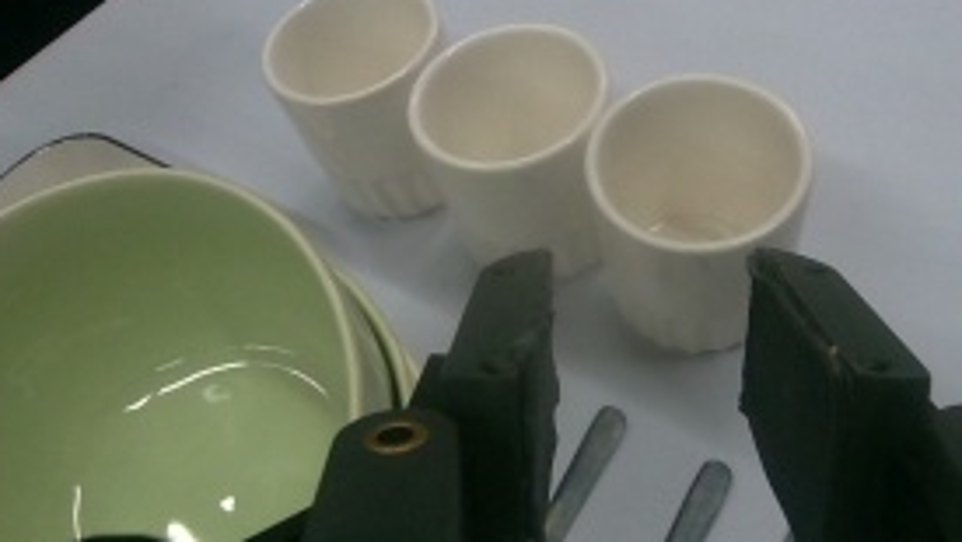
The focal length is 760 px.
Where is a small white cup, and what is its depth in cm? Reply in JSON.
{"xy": [701, 148], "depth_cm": 23.9}
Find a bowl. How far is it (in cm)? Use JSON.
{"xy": [113, 372], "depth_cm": 19.0}
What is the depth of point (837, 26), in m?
0.327
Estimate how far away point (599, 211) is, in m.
0.205
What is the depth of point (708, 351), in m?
0.252
